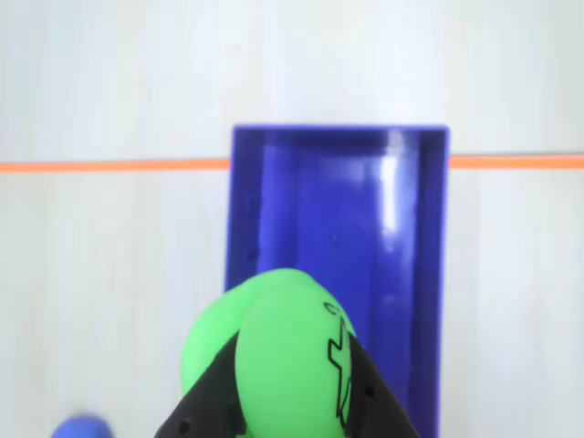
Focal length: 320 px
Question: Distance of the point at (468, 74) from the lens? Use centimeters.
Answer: 22 cm

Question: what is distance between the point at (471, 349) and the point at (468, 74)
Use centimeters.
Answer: 19 cm

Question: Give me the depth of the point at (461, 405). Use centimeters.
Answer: 19 cm

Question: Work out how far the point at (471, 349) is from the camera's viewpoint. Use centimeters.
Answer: 20 cm

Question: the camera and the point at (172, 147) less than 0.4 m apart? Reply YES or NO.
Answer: YES

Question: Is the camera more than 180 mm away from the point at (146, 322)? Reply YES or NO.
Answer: YES

